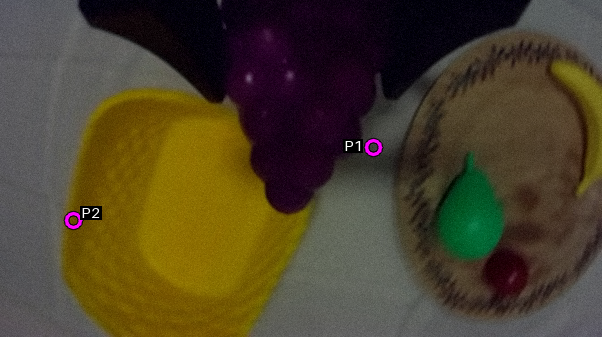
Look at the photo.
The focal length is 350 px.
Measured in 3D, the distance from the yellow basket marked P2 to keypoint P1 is 0.273 metres.
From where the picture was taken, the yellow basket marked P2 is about 0.251 metres away.
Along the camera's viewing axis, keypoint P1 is 0.312 metres out.
